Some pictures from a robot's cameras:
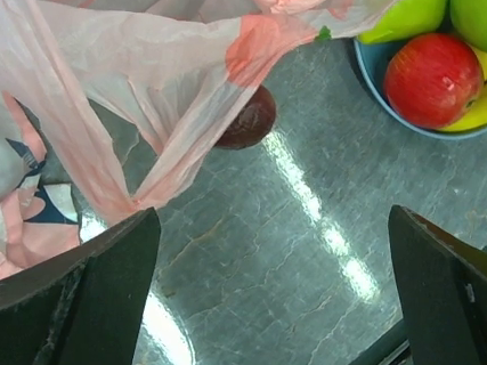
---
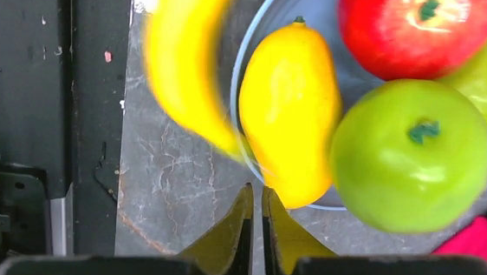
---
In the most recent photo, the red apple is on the right.
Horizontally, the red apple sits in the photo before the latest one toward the right.
